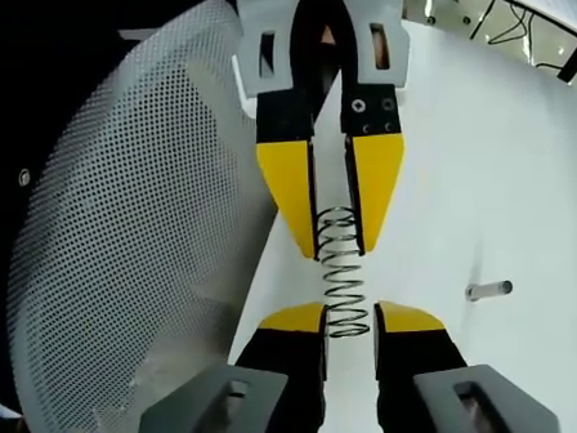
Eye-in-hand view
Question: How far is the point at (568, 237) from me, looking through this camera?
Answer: approx. 190 millimetres

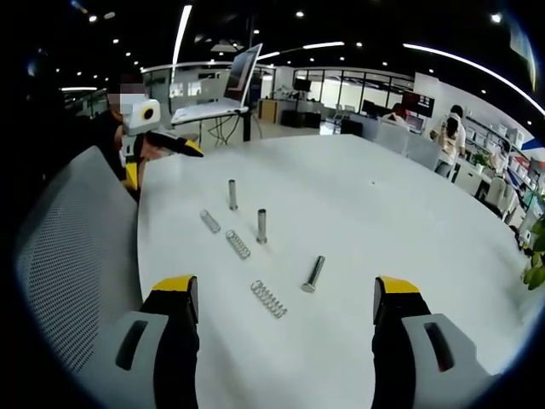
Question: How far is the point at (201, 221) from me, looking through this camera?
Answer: approx. 302 millimetres

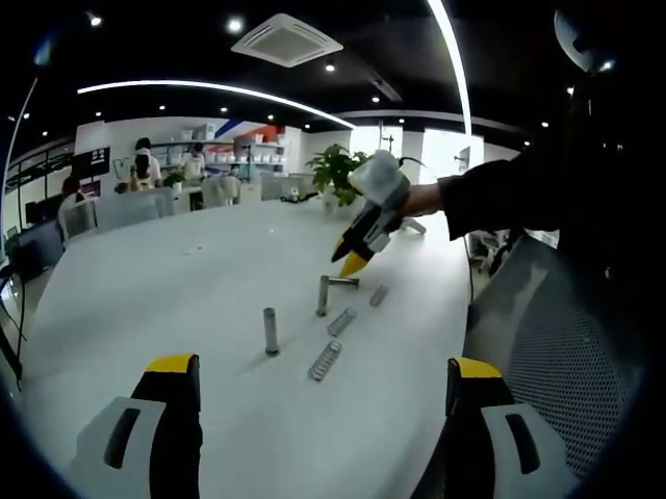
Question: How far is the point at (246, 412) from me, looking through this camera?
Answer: approx. 148 millimetres

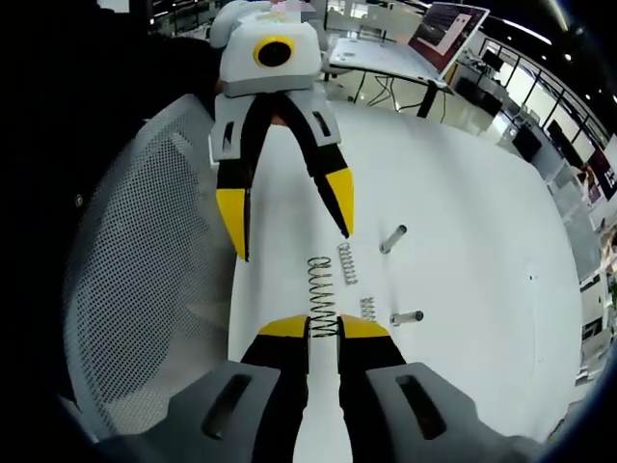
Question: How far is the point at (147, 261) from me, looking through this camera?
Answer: approx. 159 millimetres

